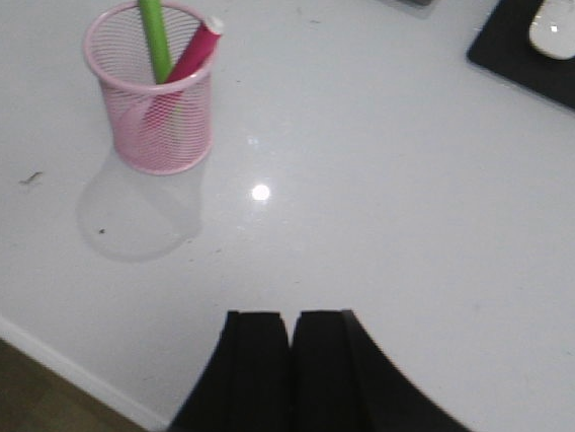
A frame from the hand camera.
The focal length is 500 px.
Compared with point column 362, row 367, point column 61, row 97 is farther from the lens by 347 millimetres.
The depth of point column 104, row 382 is 326 millimetres.
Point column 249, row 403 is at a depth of 83 millimetres.
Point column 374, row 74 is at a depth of 494 millimetres.
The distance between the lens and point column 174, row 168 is 405 millimetres.
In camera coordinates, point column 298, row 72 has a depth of 485 millimetres.
